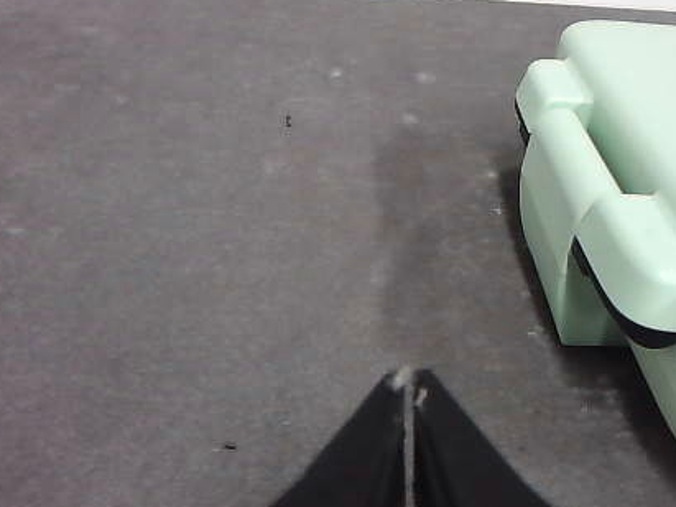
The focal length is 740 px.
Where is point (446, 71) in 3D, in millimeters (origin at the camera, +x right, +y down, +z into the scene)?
(79, -133, 534)

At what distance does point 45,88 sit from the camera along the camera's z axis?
1.564 ft

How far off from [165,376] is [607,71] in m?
0.225

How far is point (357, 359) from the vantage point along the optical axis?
0.296 meters

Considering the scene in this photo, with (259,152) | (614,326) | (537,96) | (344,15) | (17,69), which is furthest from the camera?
(344,15)

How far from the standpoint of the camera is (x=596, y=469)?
25.5 centimetres

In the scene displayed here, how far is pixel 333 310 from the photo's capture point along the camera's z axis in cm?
31.8

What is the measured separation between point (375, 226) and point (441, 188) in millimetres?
54

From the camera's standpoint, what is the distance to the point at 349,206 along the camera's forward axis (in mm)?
384

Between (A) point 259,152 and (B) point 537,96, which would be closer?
(B) point 537,96

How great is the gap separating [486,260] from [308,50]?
27.3 centimetres

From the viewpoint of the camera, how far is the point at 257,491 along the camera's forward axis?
0.811 feet

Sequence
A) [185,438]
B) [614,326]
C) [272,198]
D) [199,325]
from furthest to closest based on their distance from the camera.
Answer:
[272,198] → [199,325] → [614,326] → [185,438]

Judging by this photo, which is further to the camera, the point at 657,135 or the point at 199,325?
the point at 199,325

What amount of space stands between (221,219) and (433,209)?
0.351ft

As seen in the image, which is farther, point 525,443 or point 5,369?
point 5,369

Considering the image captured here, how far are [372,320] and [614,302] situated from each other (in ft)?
0.366

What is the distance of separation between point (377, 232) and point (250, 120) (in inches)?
5.29

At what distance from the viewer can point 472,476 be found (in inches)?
3.40

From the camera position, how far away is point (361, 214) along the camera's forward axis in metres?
0.377

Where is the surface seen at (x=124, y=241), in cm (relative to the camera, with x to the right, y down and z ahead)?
(-9.7, -0.6, 35.2)

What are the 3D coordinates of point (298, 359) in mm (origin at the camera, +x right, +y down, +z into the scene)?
(-15, 41, 295)

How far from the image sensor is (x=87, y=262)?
0.339 metres
